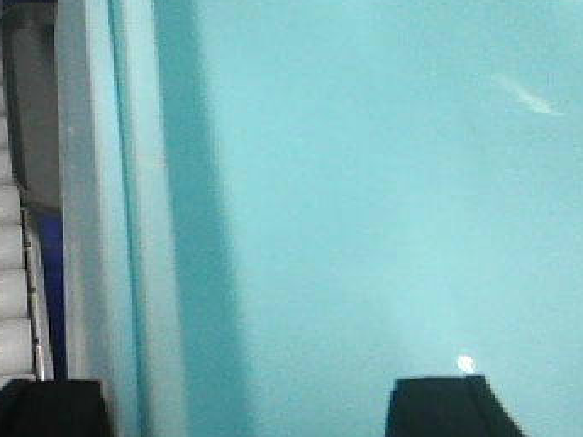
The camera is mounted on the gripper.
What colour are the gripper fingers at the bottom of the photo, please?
The gripper fingers are black.
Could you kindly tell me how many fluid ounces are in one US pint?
There are 16 US fluid ounces in one US pint.
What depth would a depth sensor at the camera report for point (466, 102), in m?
about 0.249 metres
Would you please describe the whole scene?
A smooth, pale surface with a raised edge fills most of the view, with a few bright reflections on it. Along the left side there is a row of white, rounded pieces beside a metal strip, with a grey shape above. Two dark gripper fingers are visible at the bottom of the photo.
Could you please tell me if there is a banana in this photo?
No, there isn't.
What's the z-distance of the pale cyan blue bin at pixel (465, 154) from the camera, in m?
about 0.243 metres
